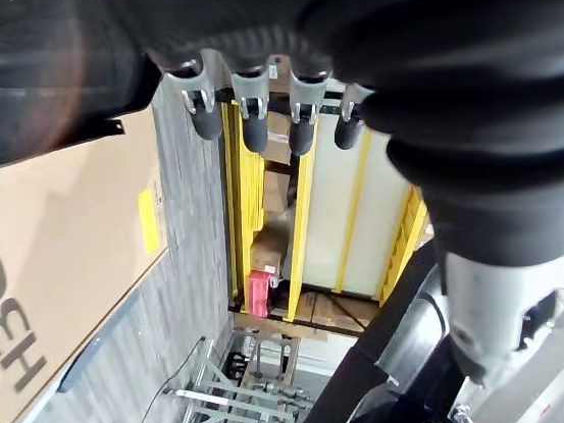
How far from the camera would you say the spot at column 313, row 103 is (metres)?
~0.140 metres
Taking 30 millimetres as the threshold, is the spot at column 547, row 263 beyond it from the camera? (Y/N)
Y
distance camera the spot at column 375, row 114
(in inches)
~2.7 inches
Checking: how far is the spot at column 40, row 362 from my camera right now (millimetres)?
~317 millimetres
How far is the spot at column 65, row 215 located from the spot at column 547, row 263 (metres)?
~0.373 metres
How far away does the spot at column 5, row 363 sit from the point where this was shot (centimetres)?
~27.9 centimetres
